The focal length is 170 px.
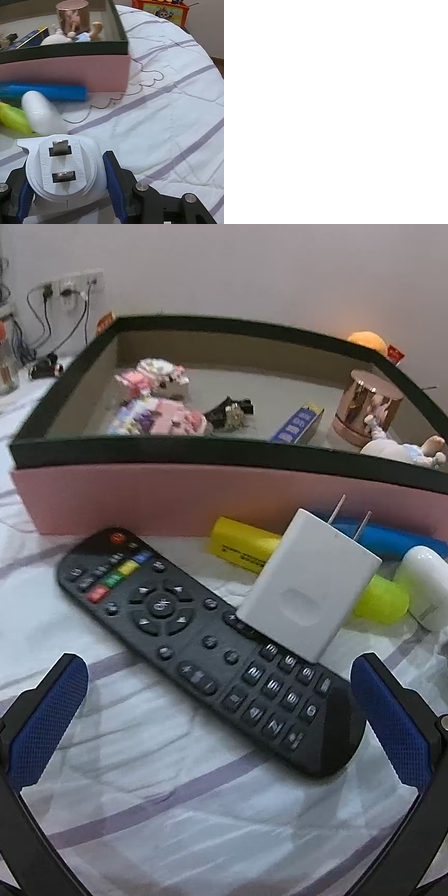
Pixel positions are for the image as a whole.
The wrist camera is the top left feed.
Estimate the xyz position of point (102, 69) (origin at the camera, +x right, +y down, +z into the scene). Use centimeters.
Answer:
(-0.8, -3.9, 15.7)

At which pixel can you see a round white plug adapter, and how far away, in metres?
[62, 169], 0.081 metres

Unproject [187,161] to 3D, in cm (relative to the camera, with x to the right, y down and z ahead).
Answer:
(7.0, 4.2, 13.9)

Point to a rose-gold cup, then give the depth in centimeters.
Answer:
(73, 16), 19.9 centimeters

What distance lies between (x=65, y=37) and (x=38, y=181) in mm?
152

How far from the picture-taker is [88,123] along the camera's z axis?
0.512 feet

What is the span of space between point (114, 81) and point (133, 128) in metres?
0.049

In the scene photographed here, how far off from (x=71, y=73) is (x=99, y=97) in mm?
38

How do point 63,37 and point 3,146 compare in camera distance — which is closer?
point 3,146

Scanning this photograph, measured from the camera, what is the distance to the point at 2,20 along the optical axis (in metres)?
0.286

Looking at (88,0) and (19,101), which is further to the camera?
(88,0)

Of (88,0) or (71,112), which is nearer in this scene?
(71,112)

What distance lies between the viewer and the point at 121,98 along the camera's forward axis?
176 millimetres

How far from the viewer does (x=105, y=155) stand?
0.366 feet

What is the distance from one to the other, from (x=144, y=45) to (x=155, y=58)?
0.102 ft

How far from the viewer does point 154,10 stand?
85.4 cm

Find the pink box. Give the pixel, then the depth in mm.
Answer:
[32,72], 148 mm

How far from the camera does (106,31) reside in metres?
0.250

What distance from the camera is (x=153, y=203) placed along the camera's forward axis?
0.071 m

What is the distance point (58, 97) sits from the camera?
0.513 ft
